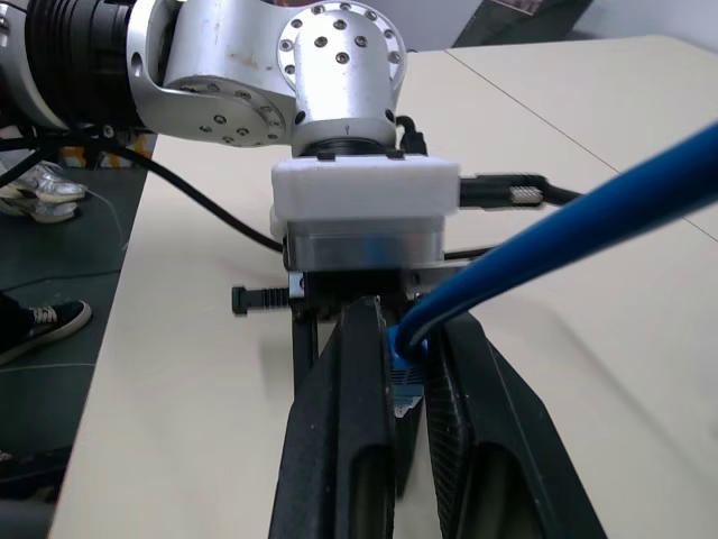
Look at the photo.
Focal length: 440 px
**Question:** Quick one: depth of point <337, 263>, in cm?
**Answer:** About 13.0 cm.

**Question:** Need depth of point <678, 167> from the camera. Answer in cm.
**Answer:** Approximately 3.9 cm.

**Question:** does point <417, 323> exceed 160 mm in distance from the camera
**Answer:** nope

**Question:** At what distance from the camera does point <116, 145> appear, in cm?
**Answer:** Estimated at 21.1 cm.

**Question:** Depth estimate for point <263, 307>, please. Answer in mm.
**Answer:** It's 180 mm away.

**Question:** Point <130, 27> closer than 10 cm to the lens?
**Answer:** nope

